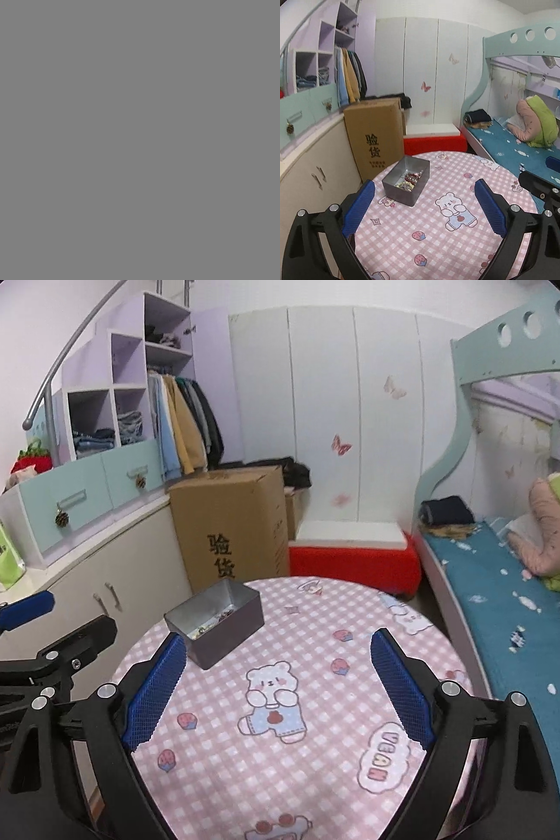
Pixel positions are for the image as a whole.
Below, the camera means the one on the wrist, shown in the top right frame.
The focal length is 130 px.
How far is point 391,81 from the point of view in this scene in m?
1.51

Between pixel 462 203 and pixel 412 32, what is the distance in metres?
1.76

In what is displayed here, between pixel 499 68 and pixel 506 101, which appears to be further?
pixel 506 101

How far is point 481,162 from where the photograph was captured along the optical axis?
51.4 centimetres

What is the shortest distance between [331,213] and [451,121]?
1846 mm

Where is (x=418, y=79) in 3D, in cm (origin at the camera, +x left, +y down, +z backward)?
(1.7, -74.4, -153.7)

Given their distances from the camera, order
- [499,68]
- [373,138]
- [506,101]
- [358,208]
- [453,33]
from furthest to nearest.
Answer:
1. [506,101]
2. [499,68]
3. [453,33]
4. [373,138]
5. [358,208]

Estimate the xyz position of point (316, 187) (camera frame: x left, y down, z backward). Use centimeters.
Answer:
(59.9, 26.3, -54.9)

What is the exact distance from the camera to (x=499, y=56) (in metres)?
1.08

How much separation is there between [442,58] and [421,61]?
0.27 m

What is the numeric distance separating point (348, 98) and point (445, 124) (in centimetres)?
124.6

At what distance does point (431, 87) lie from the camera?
1586 mm

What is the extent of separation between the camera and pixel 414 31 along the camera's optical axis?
1.23m

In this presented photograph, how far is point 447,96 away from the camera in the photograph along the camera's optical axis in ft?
5.41

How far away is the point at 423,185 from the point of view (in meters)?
0.41

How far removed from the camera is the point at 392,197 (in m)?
0.36

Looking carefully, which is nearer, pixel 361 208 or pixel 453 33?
pixel 361 208
